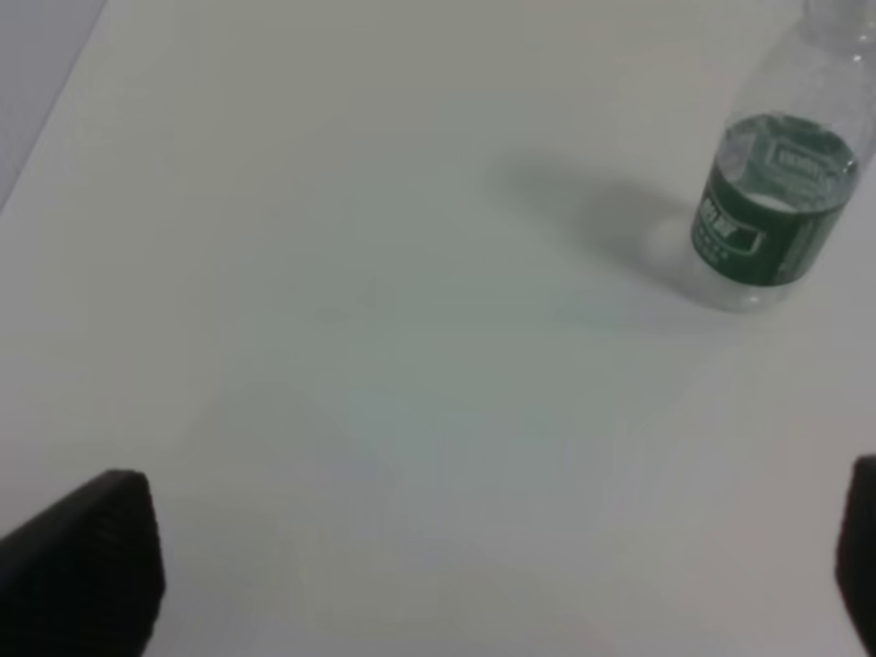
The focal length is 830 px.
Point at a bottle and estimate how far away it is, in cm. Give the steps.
Location: (798, 143)
Edges: (729, 122), (858, 183)
Span in pixels = sqrt((858 - 729)**2 + (183 - 122)**2) = 143 px
Physical span ~ 6.0 cm
Depth = focal length * physical span / span in pixels = 830 * 6.0 / 143 = 34.8 cm
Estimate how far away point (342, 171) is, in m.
0.492
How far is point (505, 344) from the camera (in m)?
0.408
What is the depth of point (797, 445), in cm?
36.8
